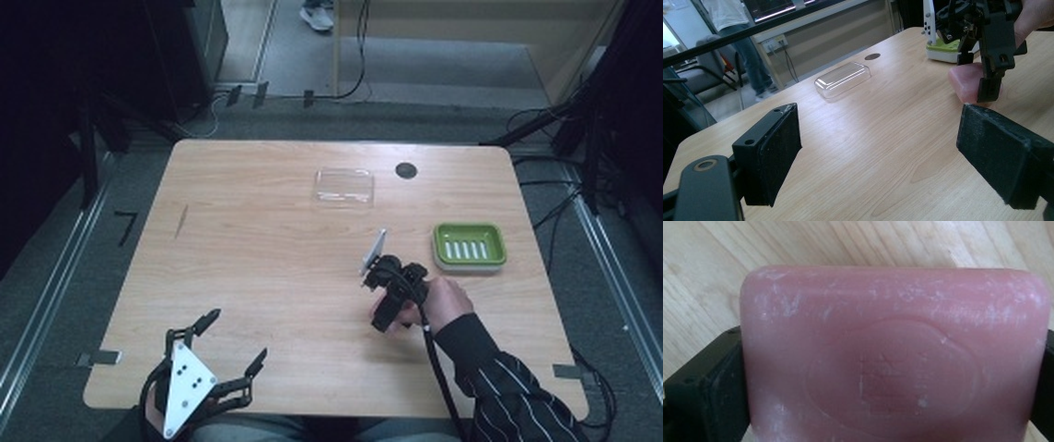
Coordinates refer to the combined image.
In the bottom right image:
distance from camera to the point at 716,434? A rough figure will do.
Around 7 cm.
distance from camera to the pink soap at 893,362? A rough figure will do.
Around 7 cm.
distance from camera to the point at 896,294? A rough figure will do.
Around 6 cm.
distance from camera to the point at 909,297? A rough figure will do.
Around 6 cm.
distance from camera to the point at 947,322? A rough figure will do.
Around 6 cm.
